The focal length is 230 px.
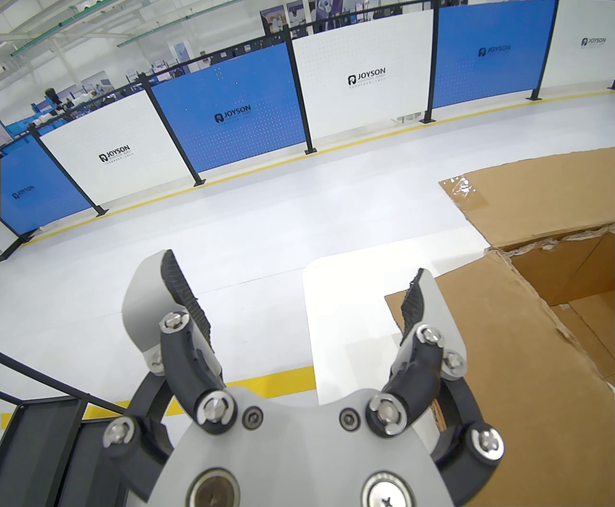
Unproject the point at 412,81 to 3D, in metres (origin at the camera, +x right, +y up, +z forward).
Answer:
(1.237, 1.930, 2.388)

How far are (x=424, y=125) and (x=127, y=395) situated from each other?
3.682 m

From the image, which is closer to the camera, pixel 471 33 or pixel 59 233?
pixel 471 33

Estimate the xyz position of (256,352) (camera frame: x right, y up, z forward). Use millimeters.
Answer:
(-217, -482, 1187)

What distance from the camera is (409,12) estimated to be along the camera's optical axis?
77.67 inches

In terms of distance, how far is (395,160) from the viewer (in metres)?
2.230

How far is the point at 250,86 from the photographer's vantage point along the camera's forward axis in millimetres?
2266

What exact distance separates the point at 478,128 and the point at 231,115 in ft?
8.742

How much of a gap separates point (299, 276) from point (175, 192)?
2.271 m

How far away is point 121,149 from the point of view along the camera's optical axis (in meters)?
2.487

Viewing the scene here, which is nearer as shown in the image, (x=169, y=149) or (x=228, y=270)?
(x=228, y=270)

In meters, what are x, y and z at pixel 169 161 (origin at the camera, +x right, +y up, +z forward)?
(-1.527, 1.162, 2.655)

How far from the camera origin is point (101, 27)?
11.645ft

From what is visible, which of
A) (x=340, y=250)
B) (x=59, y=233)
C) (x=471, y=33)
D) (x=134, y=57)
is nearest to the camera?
(x=340, y=250)

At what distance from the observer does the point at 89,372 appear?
1.271 m

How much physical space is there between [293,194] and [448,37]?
2.257 m

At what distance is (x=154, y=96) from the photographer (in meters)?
2.213

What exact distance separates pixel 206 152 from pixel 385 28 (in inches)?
87.11

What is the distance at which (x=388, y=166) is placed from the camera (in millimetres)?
2168

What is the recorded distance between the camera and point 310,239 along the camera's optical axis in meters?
1.686

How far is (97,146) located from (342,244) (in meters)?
2.918

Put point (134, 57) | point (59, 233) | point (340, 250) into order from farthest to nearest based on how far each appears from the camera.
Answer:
1. point (134, 57)
2. point (59, 233)
3. point (340, 250)

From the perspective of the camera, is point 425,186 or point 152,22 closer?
point 425,186
